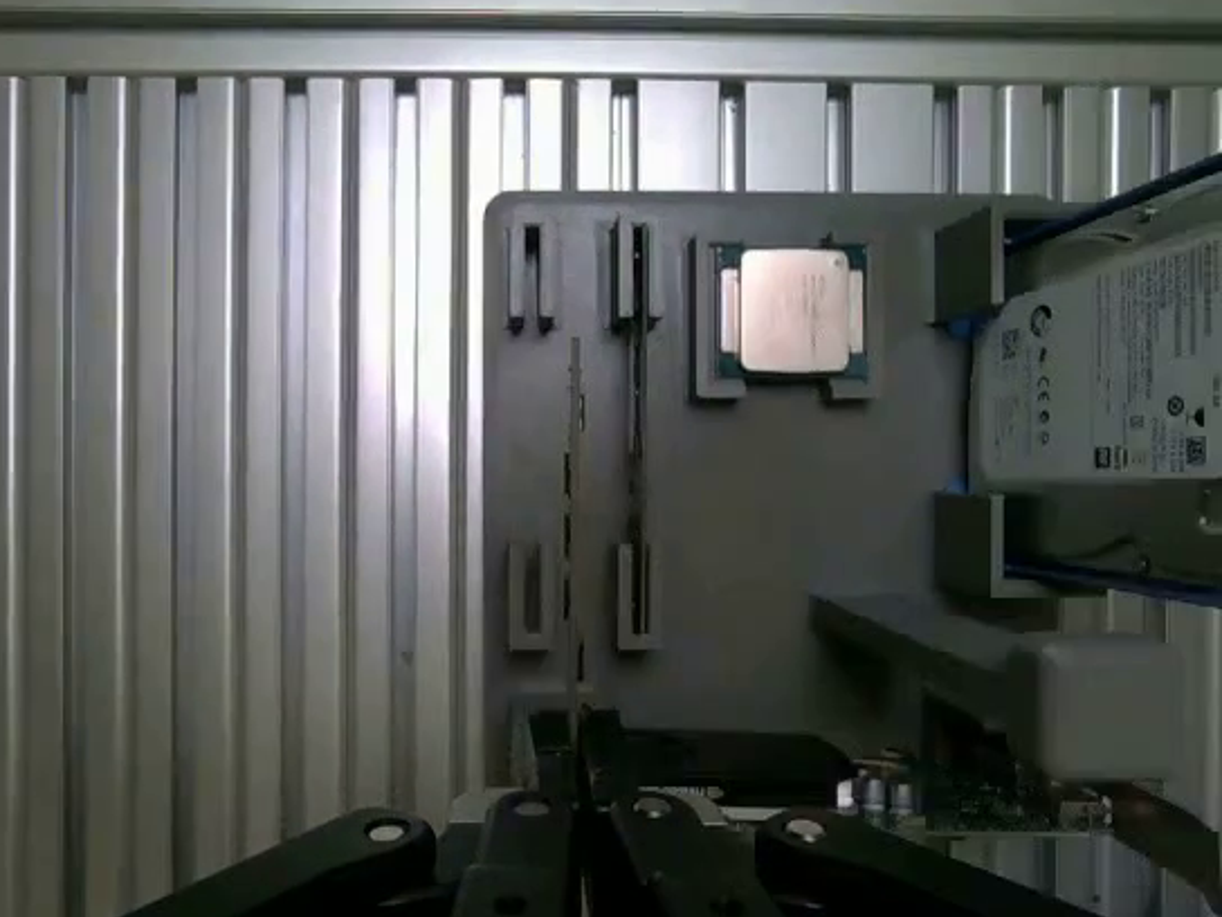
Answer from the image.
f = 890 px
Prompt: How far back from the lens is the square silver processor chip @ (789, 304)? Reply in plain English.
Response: Looking through the camera, the square silver processor chip @ (789, 304) is about 30.2cm away.

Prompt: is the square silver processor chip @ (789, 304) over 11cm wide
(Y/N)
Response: N

